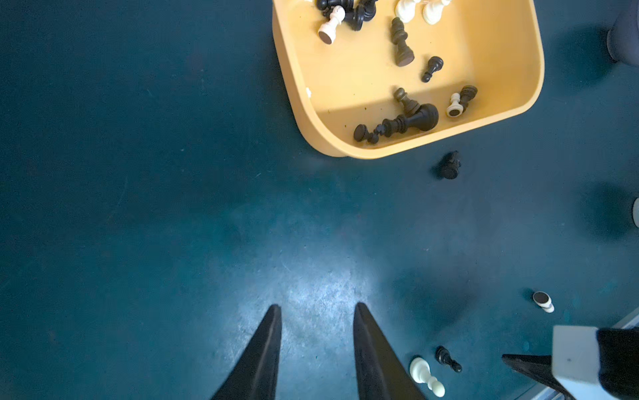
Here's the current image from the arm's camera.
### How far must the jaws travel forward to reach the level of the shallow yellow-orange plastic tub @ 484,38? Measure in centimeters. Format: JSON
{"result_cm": 22.0}

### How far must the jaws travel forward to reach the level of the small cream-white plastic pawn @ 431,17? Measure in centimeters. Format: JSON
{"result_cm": 23.4}

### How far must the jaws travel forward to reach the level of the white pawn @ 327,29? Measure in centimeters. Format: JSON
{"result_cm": 17.8}

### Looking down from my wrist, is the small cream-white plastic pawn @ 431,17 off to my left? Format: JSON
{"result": false}

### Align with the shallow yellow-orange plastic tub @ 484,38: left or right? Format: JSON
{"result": "right"}

